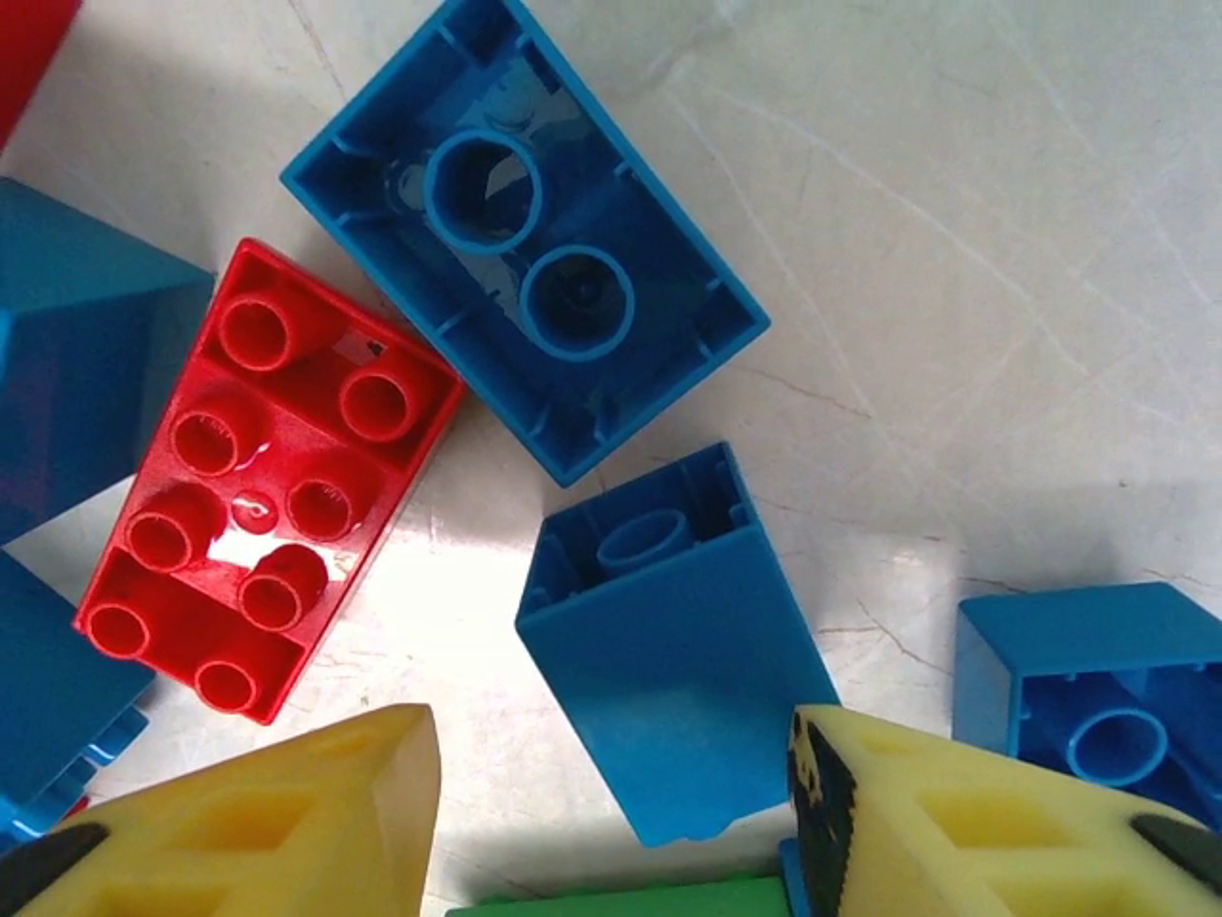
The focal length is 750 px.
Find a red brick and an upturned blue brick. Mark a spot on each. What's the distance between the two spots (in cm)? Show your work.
Red brick: at (268, 499), depth ≈ 9.8 cm
Upturned blue brick: at (527, 230), depth ≈ 8.2 cm
Gap across the image ≈ 4.7 cm
Depth gap = 9.8 - 8.2 = 1.6 cm
Distance = √(gap across the image² + depth gap²) = √(4.7² + 1.6²) = 5.0 cm
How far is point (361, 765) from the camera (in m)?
0.074
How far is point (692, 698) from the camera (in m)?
0.091
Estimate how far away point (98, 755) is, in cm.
12.2
